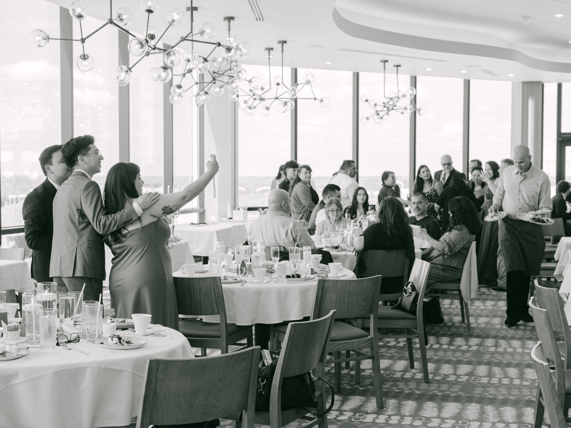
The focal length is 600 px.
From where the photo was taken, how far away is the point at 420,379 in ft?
14.7

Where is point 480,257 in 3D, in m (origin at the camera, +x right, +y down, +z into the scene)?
(2.82, 0.62, 8.61)

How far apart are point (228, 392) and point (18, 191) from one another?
18.7 feet

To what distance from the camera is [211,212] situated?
1148 cm

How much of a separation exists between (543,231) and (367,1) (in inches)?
164

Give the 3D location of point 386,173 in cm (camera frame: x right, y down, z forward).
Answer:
(145, -57, 856)

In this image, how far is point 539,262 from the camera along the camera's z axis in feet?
20.1

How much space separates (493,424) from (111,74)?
716cm

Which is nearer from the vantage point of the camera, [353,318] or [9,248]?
[353,318]

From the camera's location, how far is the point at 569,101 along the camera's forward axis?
13.7 metres

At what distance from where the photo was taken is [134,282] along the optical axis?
3557 mm

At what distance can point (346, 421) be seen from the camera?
145 inches

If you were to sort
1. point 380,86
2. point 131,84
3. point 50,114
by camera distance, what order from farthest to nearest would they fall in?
point 380,86 → point 131,84 → point 50,114

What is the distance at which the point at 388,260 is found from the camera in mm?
5035

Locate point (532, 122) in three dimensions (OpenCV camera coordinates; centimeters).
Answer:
(563, -208, 1355)

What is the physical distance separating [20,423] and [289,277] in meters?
2.30

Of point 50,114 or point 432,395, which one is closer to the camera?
point 432,395

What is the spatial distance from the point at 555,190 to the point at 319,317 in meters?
12.1

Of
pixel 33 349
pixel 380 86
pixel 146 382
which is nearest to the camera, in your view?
pixel 146 382

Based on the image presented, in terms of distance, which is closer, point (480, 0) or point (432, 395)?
point (432, 395)

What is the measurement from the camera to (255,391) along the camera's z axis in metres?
2.22

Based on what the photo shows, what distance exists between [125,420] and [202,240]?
5.89 meters

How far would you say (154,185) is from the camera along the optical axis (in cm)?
993
